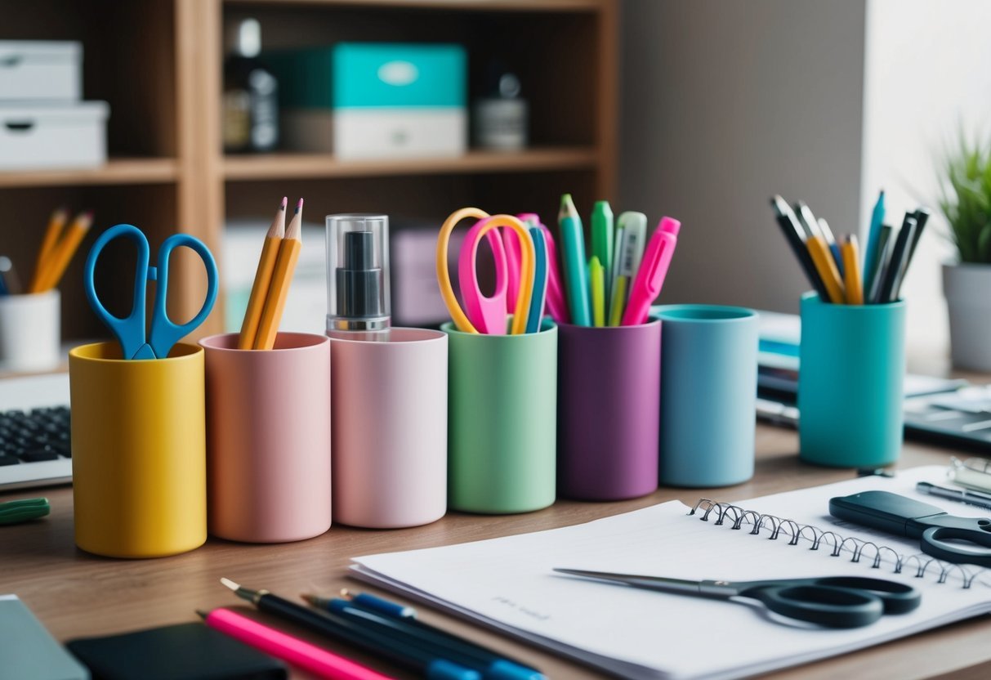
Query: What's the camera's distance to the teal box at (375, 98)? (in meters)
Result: 1.990 meters
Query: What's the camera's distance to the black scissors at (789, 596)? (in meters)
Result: 0.863 meters
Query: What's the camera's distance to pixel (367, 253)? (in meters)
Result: 0.993 meters
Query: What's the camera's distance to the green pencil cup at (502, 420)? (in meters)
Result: 0.999 meters
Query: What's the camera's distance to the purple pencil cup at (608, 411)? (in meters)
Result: 1.035 meters
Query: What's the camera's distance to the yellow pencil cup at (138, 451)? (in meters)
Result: 0.926 meters
